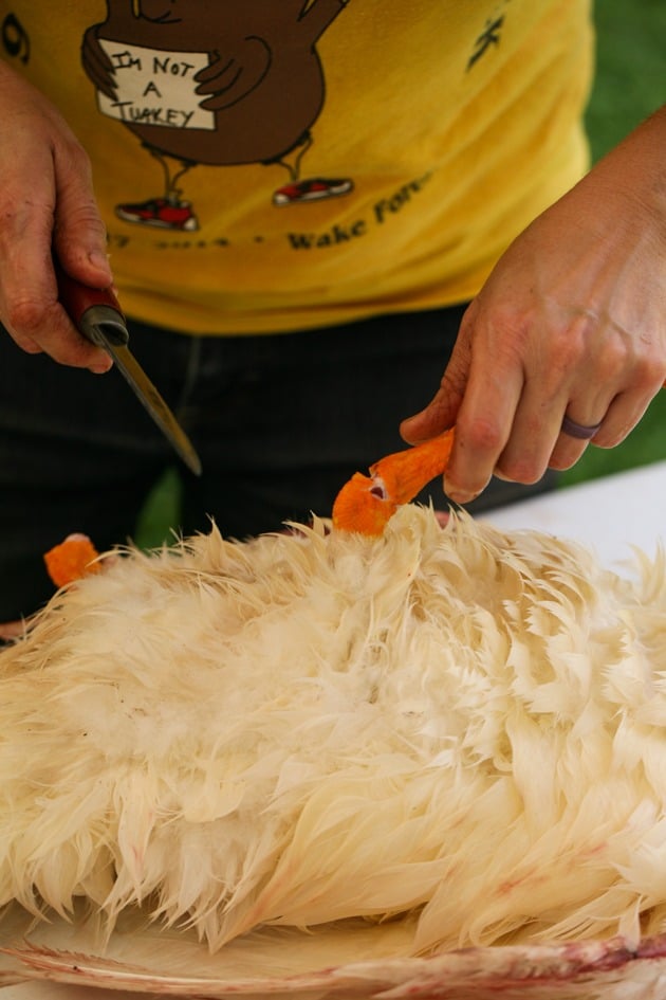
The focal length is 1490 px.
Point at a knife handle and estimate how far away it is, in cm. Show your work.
Pixel: (91, 309)
Edges: (53, 262), (125, 343)
Size in the image = sqrt((125 - 53)^2 + (343 - 262)^2) = 108 px
Physical size: about 6.0 cm
Depth = focal length * physical size / size in the image = 1490 * 6.0 / 108 = 82.8 cm
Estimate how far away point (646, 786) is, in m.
0.797
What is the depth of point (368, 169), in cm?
100.7
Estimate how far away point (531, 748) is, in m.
0.804
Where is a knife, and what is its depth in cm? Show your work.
Pixel: (115, 344)
Edges: (54, 261), (200, 473)
Size in the image = sqrt((200 - 54)^2 + (473 - 261)^2) = 257 px
Physical size: about 14.4 cm
Depth = focal length * physical size / size in the image = 1490 * 14.4 / 257 = 83.5 cm
